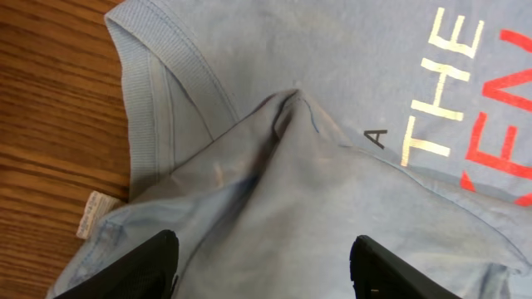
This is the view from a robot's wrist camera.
What's the approach-axis offset to the small white label from the fingertips? About 2 inches.
side-to-side offset of the small white label from fingertips Left by 4 inches.
